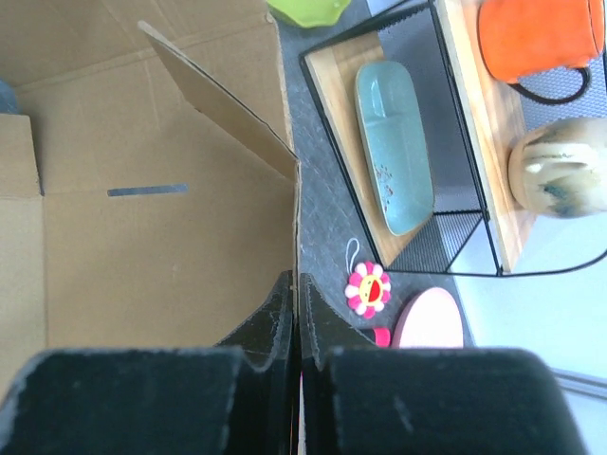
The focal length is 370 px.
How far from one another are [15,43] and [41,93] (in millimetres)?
27

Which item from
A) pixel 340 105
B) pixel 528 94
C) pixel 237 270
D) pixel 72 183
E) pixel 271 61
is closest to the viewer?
pixel 271 61

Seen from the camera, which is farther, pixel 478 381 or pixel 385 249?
pixel 385 249

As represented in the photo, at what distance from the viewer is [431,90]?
0.53 metres

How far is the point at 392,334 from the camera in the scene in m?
0.53

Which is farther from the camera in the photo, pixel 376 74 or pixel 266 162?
pixel 376 74

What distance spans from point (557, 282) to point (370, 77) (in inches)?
17.47

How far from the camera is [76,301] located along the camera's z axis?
21.3cm

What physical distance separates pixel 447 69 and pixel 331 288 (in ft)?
0.86

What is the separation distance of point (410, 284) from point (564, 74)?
0.33 meters

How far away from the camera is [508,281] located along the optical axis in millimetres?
643

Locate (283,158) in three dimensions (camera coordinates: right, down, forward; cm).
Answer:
(-0.7, -2.7, 14.5)

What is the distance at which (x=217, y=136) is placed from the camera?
167mm

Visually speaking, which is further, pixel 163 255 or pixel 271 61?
pixel 163 255

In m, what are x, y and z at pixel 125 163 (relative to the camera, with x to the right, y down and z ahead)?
(-0.090, -0.033, 0.189)

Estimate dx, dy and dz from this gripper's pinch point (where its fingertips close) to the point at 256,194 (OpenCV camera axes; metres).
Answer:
(-0.018, -0.035, 0.014)

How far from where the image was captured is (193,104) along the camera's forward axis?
168 millimetres

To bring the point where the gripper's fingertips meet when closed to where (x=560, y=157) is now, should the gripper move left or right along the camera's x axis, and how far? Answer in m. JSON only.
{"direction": "right", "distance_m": 0.235}

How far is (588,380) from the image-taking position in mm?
634

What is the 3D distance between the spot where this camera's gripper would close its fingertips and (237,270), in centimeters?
3.3

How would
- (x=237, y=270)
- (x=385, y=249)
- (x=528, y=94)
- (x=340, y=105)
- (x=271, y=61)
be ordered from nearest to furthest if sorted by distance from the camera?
1. (x=271, y=61)
2. (x=237, y=270)
3. (x=528, y=94)
4. (x=340, y=105)
5. (x=385, y=249)

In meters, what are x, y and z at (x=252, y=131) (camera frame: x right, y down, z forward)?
(-0.019, -0.038, 0.146)

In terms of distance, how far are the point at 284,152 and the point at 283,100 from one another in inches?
0.86

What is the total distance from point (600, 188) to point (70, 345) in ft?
1.42

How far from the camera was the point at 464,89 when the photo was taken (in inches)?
13.06

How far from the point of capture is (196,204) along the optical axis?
17.5 centimetres

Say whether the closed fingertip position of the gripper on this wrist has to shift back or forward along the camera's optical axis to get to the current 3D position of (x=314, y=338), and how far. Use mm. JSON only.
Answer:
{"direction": "back", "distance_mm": 67}
